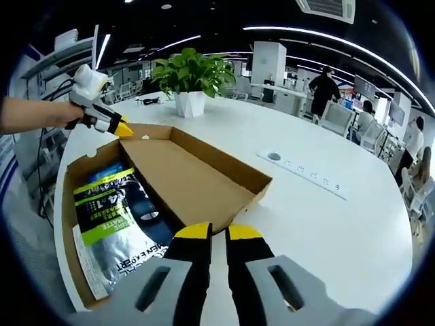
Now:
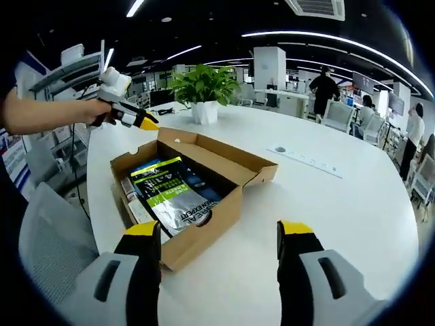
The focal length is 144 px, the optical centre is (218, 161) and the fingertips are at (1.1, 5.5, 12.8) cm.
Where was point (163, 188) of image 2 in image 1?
[101, 219]
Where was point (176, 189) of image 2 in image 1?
[116, 222]
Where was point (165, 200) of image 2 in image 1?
[100, 239]
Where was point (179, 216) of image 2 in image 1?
[114, 266]
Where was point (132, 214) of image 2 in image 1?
[75, 246]
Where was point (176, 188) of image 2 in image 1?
[116, 221]
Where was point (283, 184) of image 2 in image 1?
[272, 206]
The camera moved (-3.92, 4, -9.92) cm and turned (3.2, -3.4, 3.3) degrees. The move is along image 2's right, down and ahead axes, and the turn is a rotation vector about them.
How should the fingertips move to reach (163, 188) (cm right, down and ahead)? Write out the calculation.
Same point in image 1: (101, 219)
Lens distortion: too large to triangulate
Estimated depth ~ 22.4 cm
Right of the camera ~ -9.2 cm
Down from the camera ~ 4.6 cm
Offset = (right, down, depth) - fingertips = (-9.2, 4.6, 22.4) - (1.1, 5.5, 12.8) = (-10.3, -0.9, 9.6) cm
Between the fingers? no
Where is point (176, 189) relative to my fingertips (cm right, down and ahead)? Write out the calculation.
Same point in image 1: (116, 222)
Lens distortion: too large to triangulate
Estimated depth ~ 22.9 cm
Right of the camera ~ -7.0 cm
Down from the camera ~ 4.7 cm
Offset = (right, down, depth) - fingertips = (-7.0, 4.7, 22.9) - (1.1, 5.5, 12.8) = (-8.1, -0.8, 10.1) cm
Between the fingers? no
